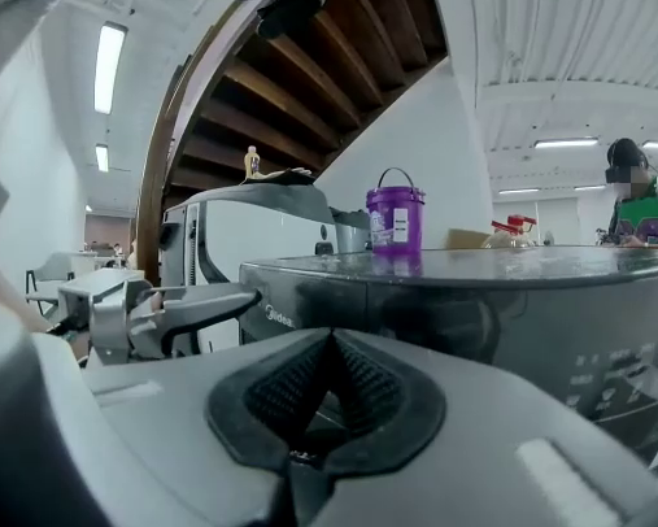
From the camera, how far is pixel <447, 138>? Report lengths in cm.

around 120.4 centimeters

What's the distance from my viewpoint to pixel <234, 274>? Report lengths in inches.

around 20.0 inches

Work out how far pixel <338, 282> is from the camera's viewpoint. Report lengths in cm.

around 15.0 centimeters

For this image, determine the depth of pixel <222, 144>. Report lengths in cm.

around 115.9 centimeters

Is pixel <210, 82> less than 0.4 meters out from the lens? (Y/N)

N

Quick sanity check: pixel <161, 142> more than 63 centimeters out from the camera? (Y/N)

Y

